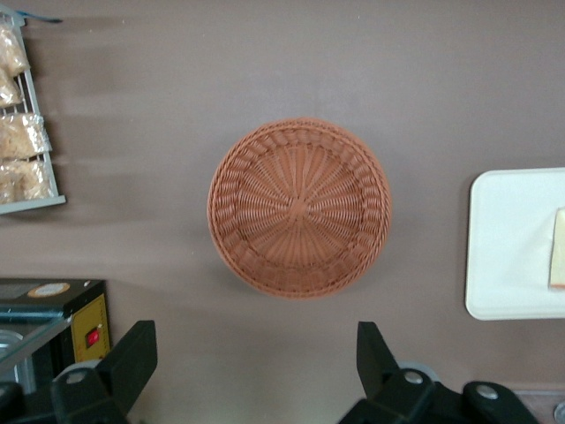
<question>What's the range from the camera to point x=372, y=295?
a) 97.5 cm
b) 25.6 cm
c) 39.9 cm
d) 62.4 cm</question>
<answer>d) 62.4 cm</answer>
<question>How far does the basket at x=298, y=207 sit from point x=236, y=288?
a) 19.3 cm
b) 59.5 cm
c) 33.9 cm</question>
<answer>a) 19.3 cm</answer>
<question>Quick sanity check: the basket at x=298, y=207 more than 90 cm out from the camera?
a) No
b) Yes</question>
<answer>a) No</answer>
